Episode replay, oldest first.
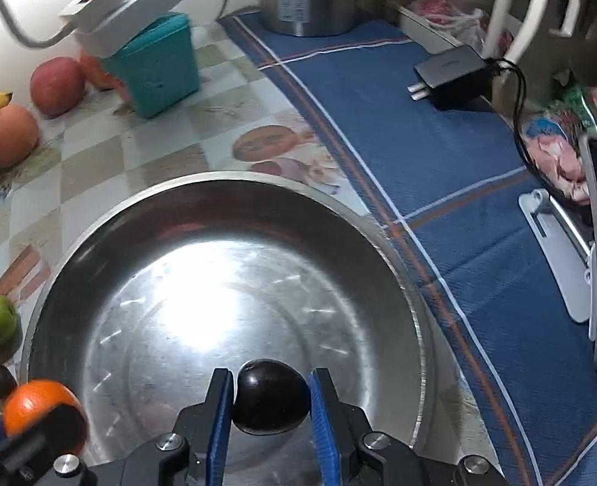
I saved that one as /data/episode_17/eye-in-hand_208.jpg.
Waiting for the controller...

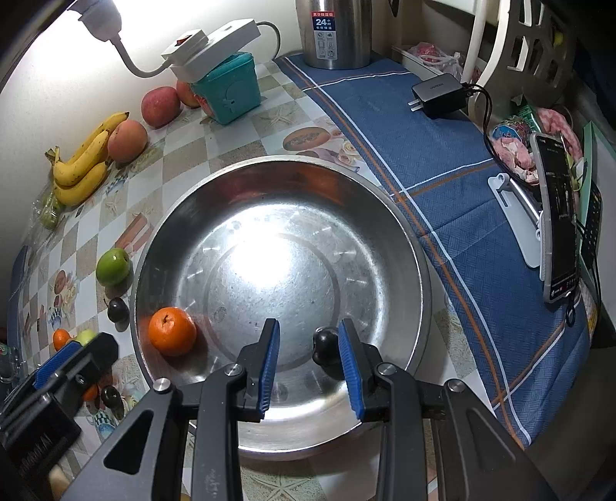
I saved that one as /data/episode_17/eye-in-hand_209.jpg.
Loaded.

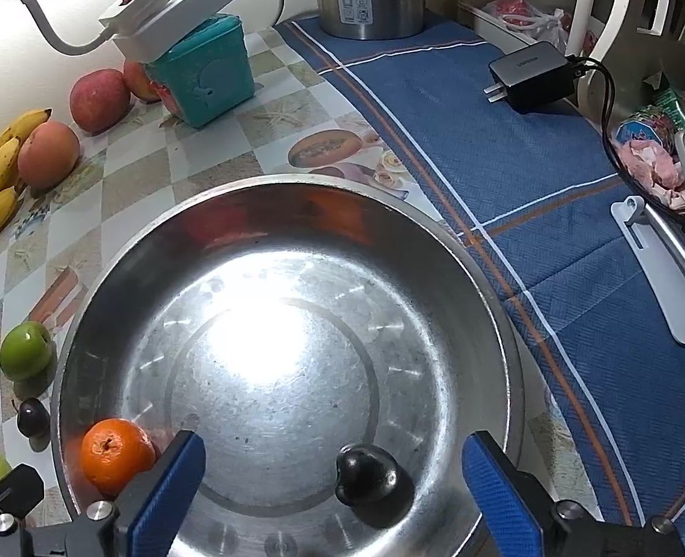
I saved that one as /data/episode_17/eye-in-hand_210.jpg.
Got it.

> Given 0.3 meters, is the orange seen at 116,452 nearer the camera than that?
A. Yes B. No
A
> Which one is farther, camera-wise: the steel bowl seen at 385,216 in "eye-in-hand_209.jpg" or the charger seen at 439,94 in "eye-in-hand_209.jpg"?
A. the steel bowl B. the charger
B
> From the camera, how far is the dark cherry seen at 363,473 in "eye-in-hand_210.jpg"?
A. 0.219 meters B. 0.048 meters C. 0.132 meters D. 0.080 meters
C
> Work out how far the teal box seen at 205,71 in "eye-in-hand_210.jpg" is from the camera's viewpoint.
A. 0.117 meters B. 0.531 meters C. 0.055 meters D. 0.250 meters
D
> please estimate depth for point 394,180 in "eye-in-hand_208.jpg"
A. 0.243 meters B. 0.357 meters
A
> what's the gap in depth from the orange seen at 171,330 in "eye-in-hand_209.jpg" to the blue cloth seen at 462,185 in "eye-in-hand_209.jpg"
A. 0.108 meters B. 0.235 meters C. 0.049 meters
C
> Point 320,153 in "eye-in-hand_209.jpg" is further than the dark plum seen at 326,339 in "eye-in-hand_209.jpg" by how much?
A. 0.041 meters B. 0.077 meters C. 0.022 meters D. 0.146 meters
B
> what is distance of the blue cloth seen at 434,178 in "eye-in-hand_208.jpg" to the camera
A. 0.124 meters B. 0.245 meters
B
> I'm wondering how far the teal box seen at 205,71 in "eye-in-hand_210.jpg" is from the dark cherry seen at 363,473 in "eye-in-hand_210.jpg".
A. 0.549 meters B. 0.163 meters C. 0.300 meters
C
